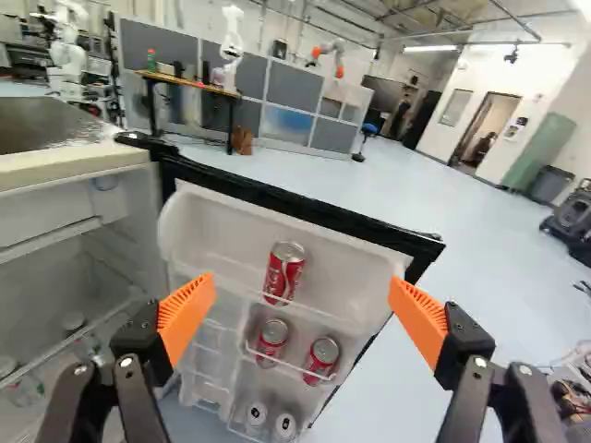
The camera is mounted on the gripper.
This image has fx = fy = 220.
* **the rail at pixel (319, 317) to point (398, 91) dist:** 30.0 feet.
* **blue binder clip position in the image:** Not in view.
